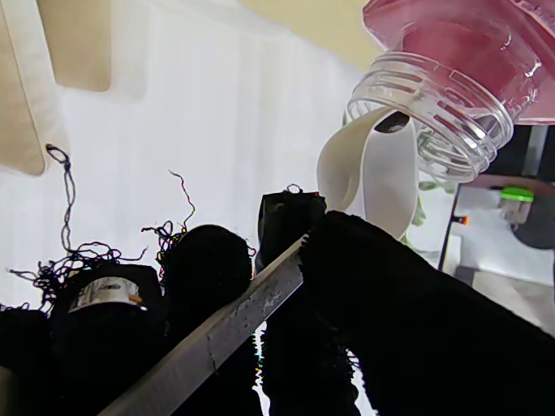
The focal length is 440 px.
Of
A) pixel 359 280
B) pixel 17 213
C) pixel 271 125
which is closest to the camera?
pixel 359 280

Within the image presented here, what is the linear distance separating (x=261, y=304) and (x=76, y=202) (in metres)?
0.42

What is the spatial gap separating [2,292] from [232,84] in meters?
0.40

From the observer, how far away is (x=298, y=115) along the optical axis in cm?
74.8

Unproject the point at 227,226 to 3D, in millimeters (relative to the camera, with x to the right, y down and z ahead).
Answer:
(-73, 27, 629)

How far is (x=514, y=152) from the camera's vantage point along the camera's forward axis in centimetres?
266.5

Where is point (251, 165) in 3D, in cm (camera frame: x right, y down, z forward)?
(-4.1, -6.2, 66.4)

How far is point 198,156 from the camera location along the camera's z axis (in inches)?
22.88

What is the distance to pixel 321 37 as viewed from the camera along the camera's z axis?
0.72m

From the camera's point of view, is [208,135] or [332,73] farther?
[332,73]

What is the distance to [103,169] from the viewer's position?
1.560ft

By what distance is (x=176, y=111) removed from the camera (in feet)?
1.81

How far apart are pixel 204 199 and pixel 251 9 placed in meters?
0.27

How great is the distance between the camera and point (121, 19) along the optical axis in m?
0.49

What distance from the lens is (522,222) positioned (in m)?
2.75

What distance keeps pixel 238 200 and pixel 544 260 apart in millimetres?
2517

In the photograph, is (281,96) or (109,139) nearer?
(109,139)

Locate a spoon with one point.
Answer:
(378, 170)
